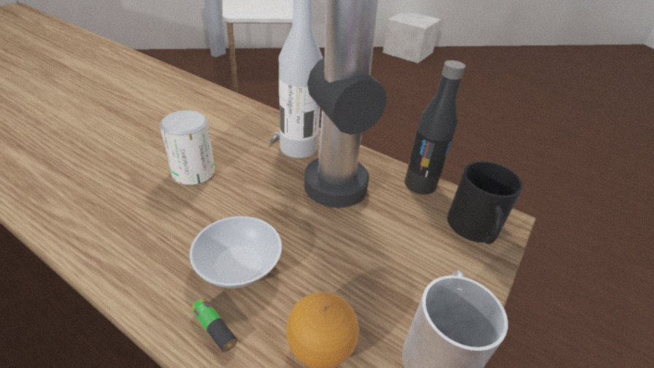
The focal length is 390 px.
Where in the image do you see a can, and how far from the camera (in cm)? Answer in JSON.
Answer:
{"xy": [187, 147], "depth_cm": 61.9}

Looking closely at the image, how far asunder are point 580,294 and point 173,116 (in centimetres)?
139.1

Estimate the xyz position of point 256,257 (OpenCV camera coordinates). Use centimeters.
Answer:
(-10.2, 10.6, 55.6)

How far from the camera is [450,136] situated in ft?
2.050

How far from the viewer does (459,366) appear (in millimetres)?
379

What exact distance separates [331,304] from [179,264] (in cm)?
24.3

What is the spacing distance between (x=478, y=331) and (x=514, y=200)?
0.720 ft

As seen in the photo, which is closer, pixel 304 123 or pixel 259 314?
pixel 259 314

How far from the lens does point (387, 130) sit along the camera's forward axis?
2.048 meters

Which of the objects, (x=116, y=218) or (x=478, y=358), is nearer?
(x=478, y=358)

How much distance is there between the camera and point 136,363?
1.035 meters

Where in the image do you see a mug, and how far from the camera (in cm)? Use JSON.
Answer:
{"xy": [458, 321], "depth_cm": 46.2}

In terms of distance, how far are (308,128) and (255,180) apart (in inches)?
5.46

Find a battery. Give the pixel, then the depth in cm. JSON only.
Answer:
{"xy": [214, 325], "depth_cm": 45.3}

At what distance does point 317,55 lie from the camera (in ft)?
2.127

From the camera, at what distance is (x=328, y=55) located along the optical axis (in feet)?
1.711

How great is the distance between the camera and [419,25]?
266.0cm

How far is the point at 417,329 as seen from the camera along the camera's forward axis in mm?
405

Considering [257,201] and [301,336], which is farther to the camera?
[257,201]

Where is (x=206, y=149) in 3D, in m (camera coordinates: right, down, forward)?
(-0.202, -0.058, 0.648)
